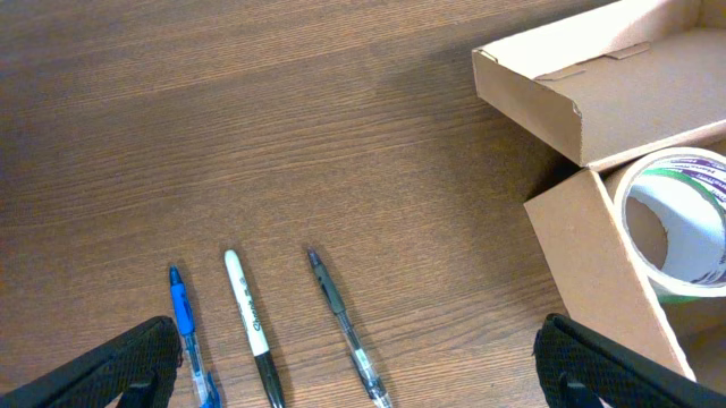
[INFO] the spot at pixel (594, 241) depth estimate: 8.7 inches
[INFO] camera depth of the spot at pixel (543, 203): 10.6 inches
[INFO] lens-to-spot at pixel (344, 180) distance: 12.4 inches
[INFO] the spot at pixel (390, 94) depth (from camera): 12.9 inches
